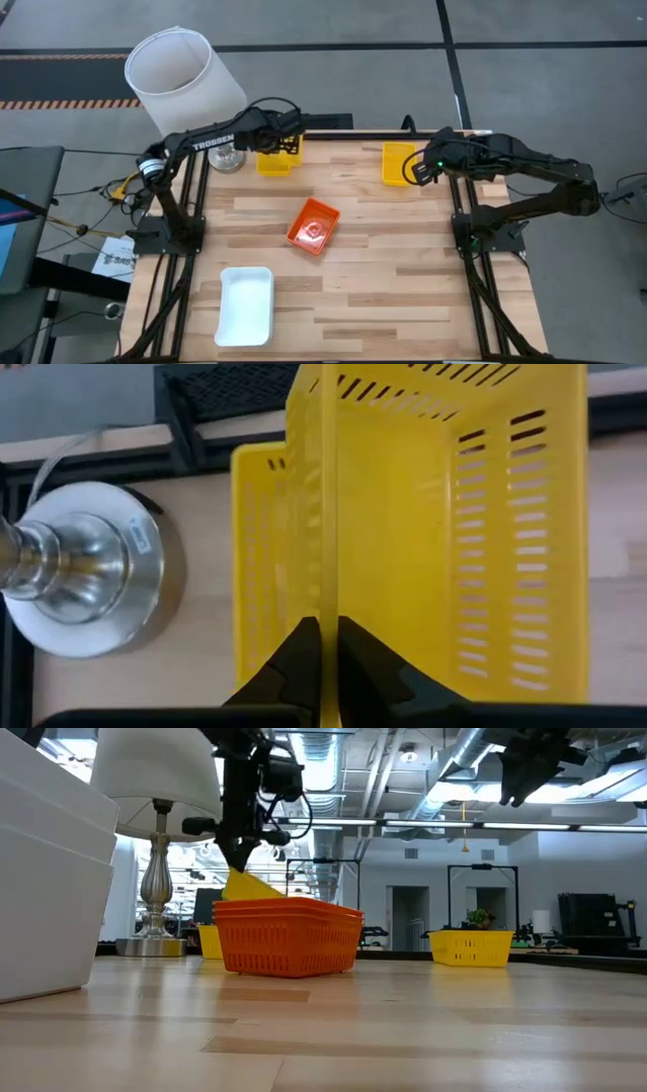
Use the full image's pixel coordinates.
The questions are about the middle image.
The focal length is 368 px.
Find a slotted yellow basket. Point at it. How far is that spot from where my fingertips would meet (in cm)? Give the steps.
Where the fingertips would meet: pixel (322, 635), depth ≈ 11.0 cm
Slotted yellow basket: pixel (443, 522), depth ≈ 18.8 cm
Forward = object depth - fingertip depth = 18.8 - 11.0 = 7.8 cm
Right of the fingertips ≈ 7.0 cm
Down from the fingertips ≈ -4.4 cm
Total distance = √(forward² + right² + down²) = √(7.8² + 7.0² + (-4.4)²) = 11.4 cm
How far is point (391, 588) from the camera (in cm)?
17.9
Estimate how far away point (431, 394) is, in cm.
16.7
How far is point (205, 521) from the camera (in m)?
0.286
